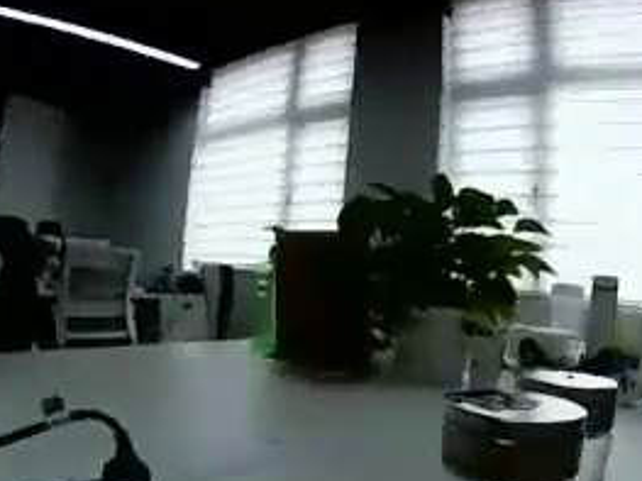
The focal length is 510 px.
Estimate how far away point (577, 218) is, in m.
2.286
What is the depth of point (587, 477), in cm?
22.5
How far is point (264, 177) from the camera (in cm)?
366.7
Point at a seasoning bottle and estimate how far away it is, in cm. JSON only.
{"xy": [511, 443], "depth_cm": 16.2}
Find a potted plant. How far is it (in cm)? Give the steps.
Pixel: (447, 252)
Endpoints: (352, 197), (505, 327)
Size in the image = sqrt((505 - 352)^2 + (327 - 197)^2) = 201 px
Physical size ≈ 36.7 cm
Distance = focal length * physical size / size in the image = 510 * 36.7 / 201 = 93.1 cm
